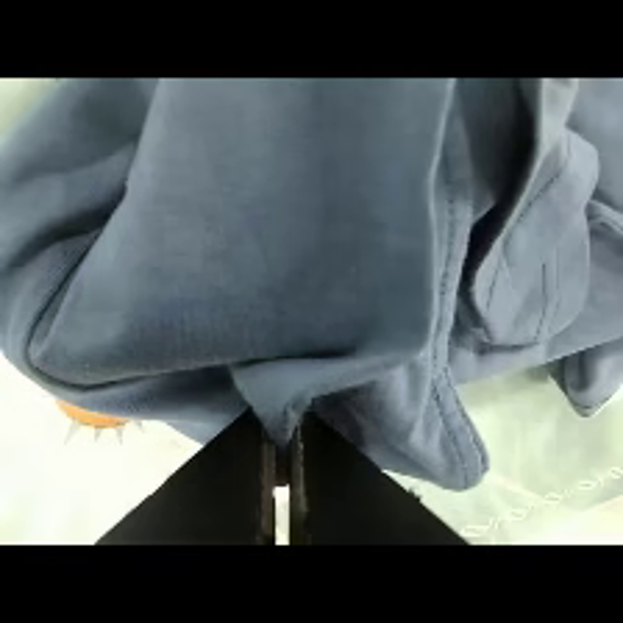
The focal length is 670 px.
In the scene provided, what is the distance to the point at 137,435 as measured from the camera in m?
0.220

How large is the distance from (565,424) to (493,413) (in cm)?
6.9

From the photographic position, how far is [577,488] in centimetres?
39.8

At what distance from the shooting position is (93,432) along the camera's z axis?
210 mm

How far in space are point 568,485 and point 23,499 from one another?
31.2 centimetres

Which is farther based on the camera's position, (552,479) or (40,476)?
(552,479)

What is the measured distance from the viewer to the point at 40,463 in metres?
0.202

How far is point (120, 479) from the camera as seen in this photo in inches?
8.64

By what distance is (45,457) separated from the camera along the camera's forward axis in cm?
20.3

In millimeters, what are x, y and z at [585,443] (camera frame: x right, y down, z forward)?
(173, 71, 391)

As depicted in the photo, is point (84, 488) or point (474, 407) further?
point (474, 407)

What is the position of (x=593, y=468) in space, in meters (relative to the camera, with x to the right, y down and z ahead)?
(0.184, 0.089, 0.404)

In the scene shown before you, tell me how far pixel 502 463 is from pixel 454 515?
0.039m

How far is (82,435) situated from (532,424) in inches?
9.51

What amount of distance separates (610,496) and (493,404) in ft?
0.524

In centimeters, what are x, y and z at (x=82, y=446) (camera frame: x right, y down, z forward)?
(-6.5, 3.9, 20.9)

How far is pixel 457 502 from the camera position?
331 mm

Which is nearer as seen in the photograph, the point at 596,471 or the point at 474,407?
the point at 474,407

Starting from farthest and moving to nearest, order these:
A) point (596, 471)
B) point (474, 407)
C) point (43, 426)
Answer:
point (596, 471) > point (474, 407) > point (43, 426)

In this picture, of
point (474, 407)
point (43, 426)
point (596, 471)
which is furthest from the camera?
point (596, 471)

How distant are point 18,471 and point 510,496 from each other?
26.0 centimetres

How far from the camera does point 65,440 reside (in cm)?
20.5

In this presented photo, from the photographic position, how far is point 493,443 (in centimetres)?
33.7
